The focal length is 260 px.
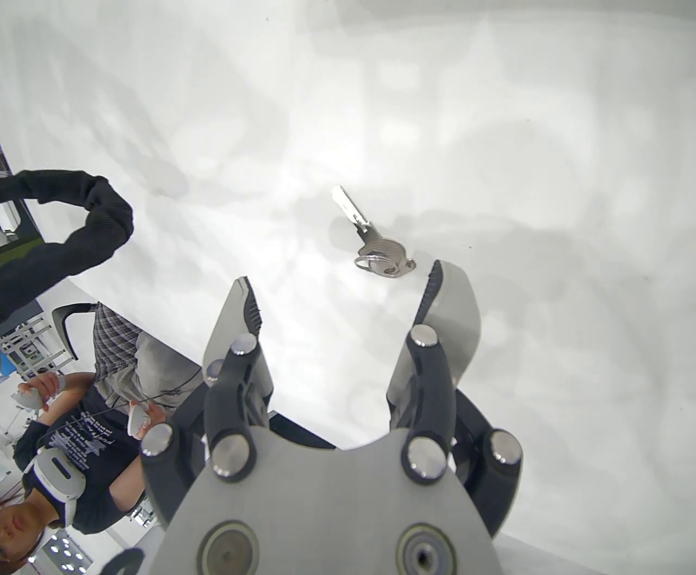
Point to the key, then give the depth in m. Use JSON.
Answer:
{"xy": [375, 245], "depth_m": 0.154}

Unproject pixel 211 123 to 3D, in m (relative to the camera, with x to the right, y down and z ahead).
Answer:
(-0.082, -0.097, 0.163)

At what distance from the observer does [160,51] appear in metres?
0.151

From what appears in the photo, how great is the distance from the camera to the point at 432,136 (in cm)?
11.5

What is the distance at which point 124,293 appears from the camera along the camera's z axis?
371 millimetres

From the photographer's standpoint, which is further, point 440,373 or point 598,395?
point 598,395

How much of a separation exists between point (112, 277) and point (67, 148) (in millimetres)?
181

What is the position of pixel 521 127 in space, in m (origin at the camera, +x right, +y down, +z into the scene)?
(0.073, -0.059, 0.099)

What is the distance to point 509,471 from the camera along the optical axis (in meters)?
0.064

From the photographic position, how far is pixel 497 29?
0.087m

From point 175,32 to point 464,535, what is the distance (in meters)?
0.245

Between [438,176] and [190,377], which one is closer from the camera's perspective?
[438,176]

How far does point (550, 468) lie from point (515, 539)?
0.161 m

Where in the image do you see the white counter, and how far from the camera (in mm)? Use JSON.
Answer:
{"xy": [516, 136], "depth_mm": 101}

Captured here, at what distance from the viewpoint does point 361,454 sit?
0.198ft

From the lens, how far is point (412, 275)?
15.5cm

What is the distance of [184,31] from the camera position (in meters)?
0.139

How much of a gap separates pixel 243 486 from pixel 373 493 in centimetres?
2.8

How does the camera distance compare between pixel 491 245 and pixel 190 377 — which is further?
pixel 190 377
